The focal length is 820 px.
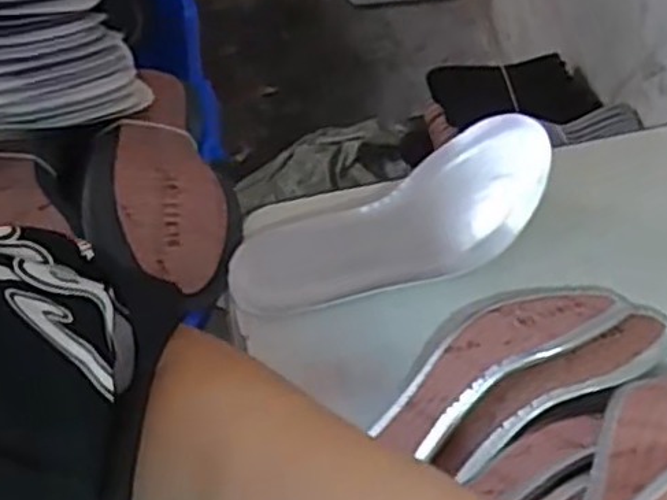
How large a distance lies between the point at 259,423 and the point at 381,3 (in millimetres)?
1590

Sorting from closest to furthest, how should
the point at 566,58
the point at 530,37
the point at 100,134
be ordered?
1. the point at 100,134
2. the point at 566,58
3. the point at 530,37

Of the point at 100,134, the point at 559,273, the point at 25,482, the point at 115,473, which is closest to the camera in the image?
the point at 25,482

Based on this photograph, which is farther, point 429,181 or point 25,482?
point 429,181

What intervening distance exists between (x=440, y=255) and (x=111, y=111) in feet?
0.93

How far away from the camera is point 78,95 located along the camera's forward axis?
643 mm

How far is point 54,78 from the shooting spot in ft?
2.06

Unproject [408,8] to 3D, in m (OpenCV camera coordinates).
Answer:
(0.163, -0.516, 1.744)

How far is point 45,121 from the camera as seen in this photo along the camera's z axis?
2.055 feet

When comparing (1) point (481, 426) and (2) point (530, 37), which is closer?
(1) point (481, 426)

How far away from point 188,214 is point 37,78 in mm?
150

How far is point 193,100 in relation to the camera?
73.7 cm

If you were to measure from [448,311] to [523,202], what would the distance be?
94mm

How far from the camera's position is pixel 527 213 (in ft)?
1.87

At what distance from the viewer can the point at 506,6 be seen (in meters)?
1.51

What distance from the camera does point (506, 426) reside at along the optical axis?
50.6 centimetres

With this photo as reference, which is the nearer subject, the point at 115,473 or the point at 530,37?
the point at 115,473

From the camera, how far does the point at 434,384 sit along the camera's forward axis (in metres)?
0.53

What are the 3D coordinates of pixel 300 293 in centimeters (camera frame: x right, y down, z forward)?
(-2.2, 3.1, 58.8)

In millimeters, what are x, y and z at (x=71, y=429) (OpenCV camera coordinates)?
(-90, 62, 296)

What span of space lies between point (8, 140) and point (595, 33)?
0.85m

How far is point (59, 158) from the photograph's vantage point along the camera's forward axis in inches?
25.55
